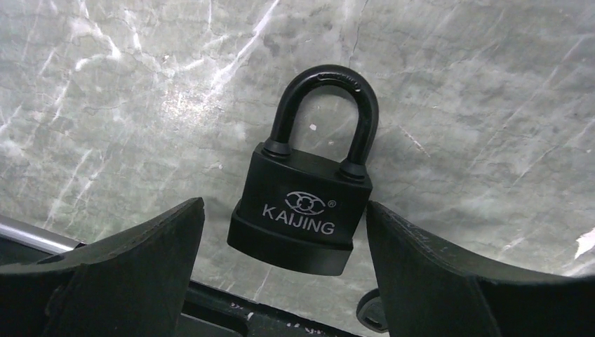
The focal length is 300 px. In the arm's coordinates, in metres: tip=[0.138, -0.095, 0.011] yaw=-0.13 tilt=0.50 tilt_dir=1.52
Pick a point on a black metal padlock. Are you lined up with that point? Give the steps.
Black metal padlock: pixel (300, 207)
Where the gripper would land: (284, 205)
Gap right in the picture ≈ 0.008 m
Gap up in the picture ≈ 0.012 m
Picture right, in the arm's axes = (cos(yaw), sin(yaw)) = (cos(-0.13), sin(-0.13)) = (0.992, -0.130)
Picture up, in the arm's axes = (-sin(yaw), cos(yaw)) = (0.130, 0.992)
Move = gap right × picture right + gap up × picture up = 0.008 × (0.992, -0.130) + 0.012 × (0.130, 0.992) = (0.009, 0.011) m
Target = tip + move = (0.138, -0.095) + (0.009, 0.011) = (0.147, -0.084) m
Distance to move = √(0.009² + 0.011²) = 0.014 m
Lined up (within 0.02 m)? 0.014 < 0.02, so yes
